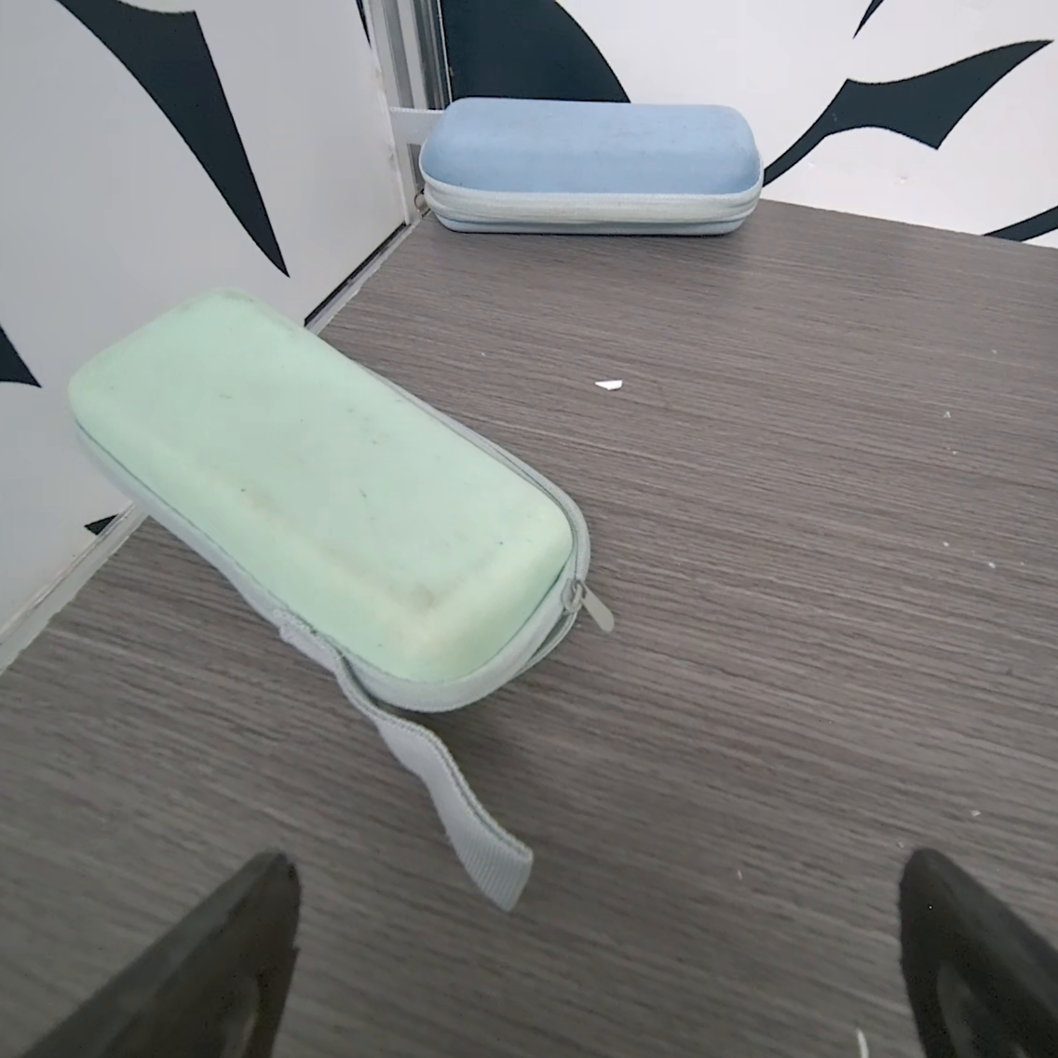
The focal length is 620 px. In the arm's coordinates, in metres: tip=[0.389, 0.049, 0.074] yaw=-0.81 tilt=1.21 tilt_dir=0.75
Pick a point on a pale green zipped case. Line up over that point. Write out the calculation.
Pale green zipped case: at (313, 495)
Going straight down, the gripper lands at: (568, 982)
Error right in the image: about -0.070 m
Error up in the image: about 0.097 m
Image right, in the arm's axes = (cos(yaw), sin(yaw)) = (cos(-0.81), sin(-0.81)) = (0.689, -0.724)
Image up, in the arm's axes = (-sin(yaw), cos(yaw)) = (0.724, 0.689)
Move = error right * image right + error up * image up = -0.070 * (0.689, -0.724) + 0.097 * (0.724, 0.689) = (0.022, 0.118) m
Target = tip + move = (0.389, 0.049) + (0.022, 0.118) = (0.411, 0.167) m
Distance to move = sqrt(0.022^2 + 0.118^2) = 0.120 m
Lined up already (within 0.02 m)? 0.120 >= 0.02, so no
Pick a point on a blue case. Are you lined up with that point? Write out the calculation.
Blue case: at (588, 159)
Going straight down, the gripper lands at: (568, 982)
Error right in the image: about 0.008 m
Error up in the image: about 0.319 m
Image right, in the arm's axes = (cos(yaw), sin(yaw)) = (cos(-0.81), sin(-0.81)) = (0.689, -0.724)
Image up, in the arm's axes = (-sin(yaw), cos(yaw)) = (0.724, 0.689)
Move = error right * image right + error up * image up = 0.008 * (0.689, -0.724) + 0.319 * (0.724, 0.689) = (0.236, 0.214) m
Target = tip + move = (0.389, 0.049) + (0.236, 0.214) = (0.625, 0.263) m
Distance to move = sqrt(0.236^2 + 0.214^2) = 0.319 m
Lined up (within 0.02 m)? 0.319 >= 0.02, so no
